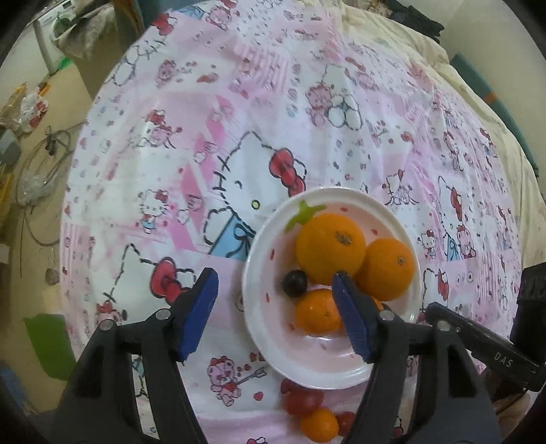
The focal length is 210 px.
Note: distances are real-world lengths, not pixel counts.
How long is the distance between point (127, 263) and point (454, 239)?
0.420 m

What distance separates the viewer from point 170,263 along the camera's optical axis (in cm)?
14.9

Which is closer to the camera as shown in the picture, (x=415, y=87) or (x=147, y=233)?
(x=147, y=233)

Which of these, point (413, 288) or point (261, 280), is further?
point (413, 288)

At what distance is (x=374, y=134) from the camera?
277 millimetres

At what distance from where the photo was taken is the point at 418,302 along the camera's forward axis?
0.601 ft

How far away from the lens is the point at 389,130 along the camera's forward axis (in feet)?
0.926

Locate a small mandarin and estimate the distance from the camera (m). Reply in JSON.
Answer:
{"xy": [315, 313], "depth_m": 0.154}

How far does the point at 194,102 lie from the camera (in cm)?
19.5

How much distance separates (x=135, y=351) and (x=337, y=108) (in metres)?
0.309

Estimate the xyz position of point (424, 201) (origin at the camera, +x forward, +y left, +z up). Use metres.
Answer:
(0.245, -0.214, 0.025)

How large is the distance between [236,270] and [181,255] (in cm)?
4.7

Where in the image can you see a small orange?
(319,425)

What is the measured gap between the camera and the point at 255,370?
0.149m

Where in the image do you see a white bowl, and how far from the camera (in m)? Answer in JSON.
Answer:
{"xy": [248, 283], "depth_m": 0.156}

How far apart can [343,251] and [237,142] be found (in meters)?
0.146

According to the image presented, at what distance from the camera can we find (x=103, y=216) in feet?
0.484

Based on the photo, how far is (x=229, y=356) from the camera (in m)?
0.146

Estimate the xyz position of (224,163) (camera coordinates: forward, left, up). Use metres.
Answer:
(0.190, 0.048, 0.053)

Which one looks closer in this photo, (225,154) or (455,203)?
(225,154)

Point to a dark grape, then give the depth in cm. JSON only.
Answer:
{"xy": [295, 282], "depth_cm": 17.2}
